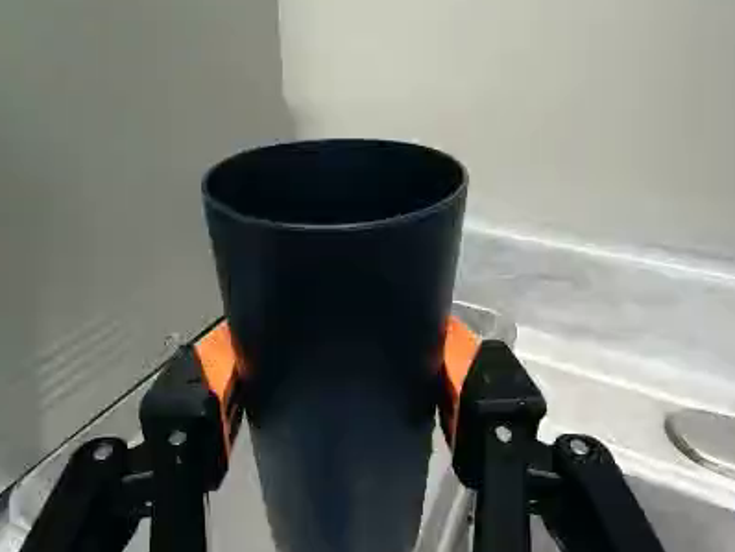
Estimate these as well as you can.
Judging by eye, point (133, 462) is 120 mm from the camera.
Judging by eye, point (307, 17) is 415 mm from the camera.
Judging by eye, point (710, 551) is 313 mm from the camera.
Judging by eye, point (50, 183) is 224 mm from the camera.
Judging by eye, point (641, 180) is 370 mm from the camera.
Judging by eye, point (30, 547) is 95 mm from the camera.
